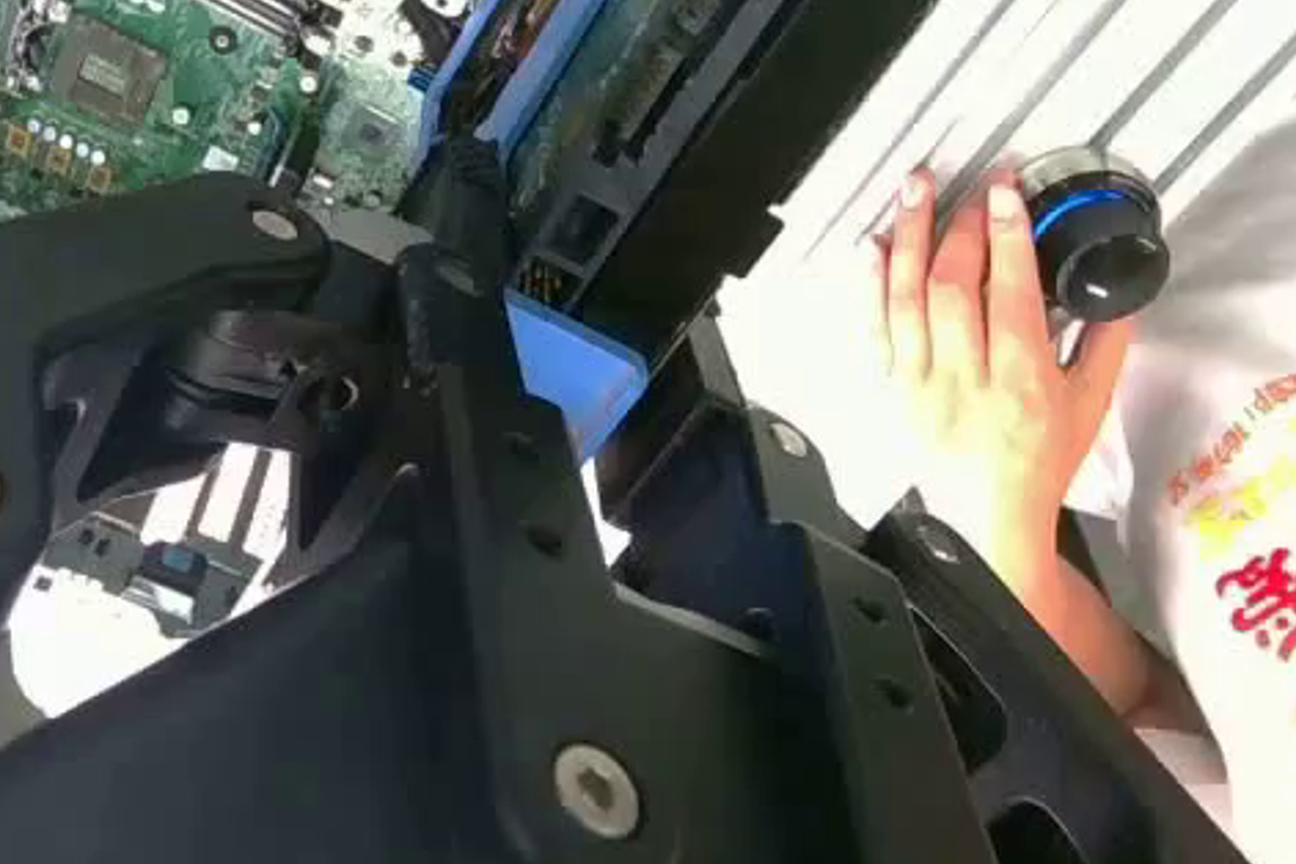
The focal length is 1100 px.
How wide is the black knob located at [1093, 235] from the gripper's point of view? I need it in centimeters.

5.0 centimeters

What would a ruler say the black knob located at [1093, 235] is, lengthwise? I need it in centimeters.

7.8 centimeters

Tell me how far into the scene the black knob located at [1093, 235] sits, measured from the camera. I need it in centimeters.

45.1 centimeters

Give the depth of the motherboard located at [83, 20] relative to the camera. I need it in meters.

0.443 meters

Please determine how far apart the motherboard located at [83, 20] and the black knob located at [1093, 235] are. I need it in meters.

0.425 meters

